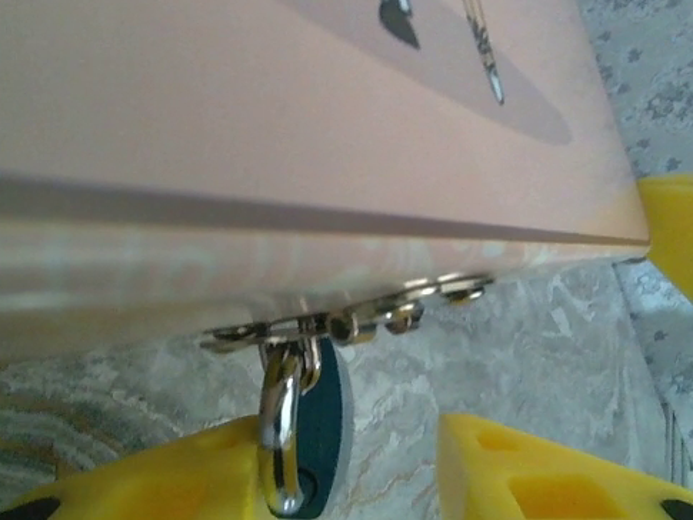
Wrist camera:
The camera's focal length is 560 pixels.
[INFO] real distance the surface at column 222, row 450 to the surface at column 650, row 429: 527 millimetres.
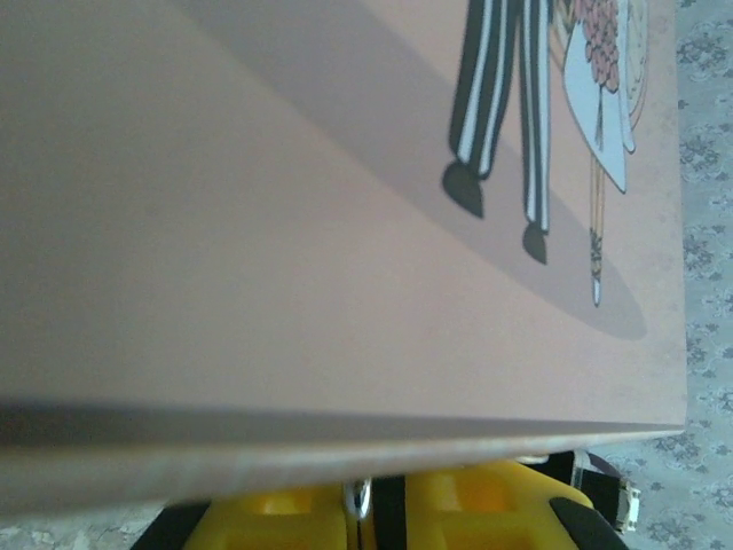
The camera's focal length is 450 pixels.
[INFO] real distance the surface at column 691, row 515 to the surface at column 711, row 120: 467 millimetres.
